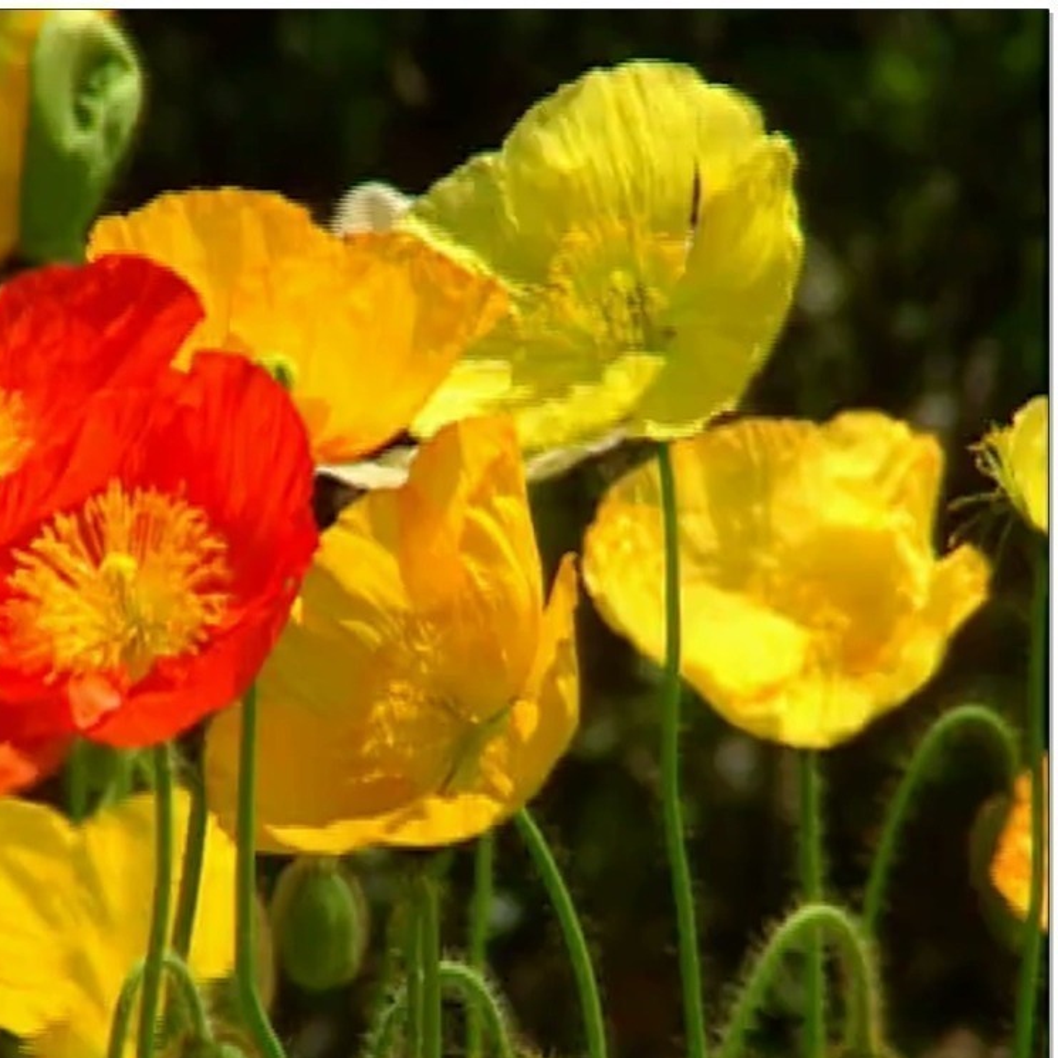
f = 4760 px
Straight-line distance, the green flower stem seen at (x=679, y=855) to the flower center seen at (x=120, y=584): 3 inches.
Measured from the camera, the green flower stem seen at (x=679, y=855) is 27 inches away.
